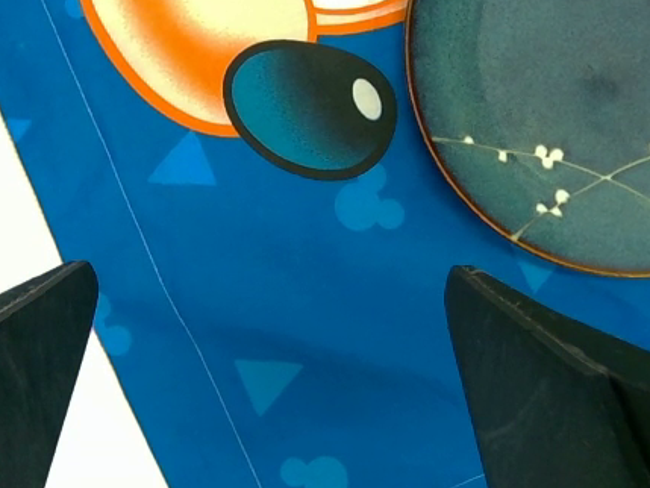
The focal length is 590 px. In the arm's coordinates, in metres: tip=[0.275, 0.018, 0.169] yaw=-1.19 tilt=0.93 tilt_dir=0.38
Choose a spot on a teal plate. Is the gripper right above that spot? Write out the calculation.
Teal plate: pixel (602, 47)
Going straight down, the gripper lands at: (281, 255)
Offset right in the picture ~ 0.160 m
Offset up in the picture ~ 0.105 m
Picture right, in the arm's axes = (cos(yaw), sin(yaw)) = (cos(-1.19), sin(-1.19)) = (0.372, -0.928)
Picture up, in the arm's axes = (-sin(yaw), cos(yaw)) = (0.928, 0.372)
Move = offset right * picture right + offset up * picture up = 0.160 * (0.372, -0.928) + 0.105 * (0.928, 0.372) = (0.157, -0.109) m
Target = tip + move = (0.275, 0.018) + (0.157, -0.109) = (0.432, -0.091) m
Length of the move = sqrt(0.157**2 + (-0.109)**2) = 0.191 m
Lined up (within 0.02 m)? 0.191 >= 0.02, so no
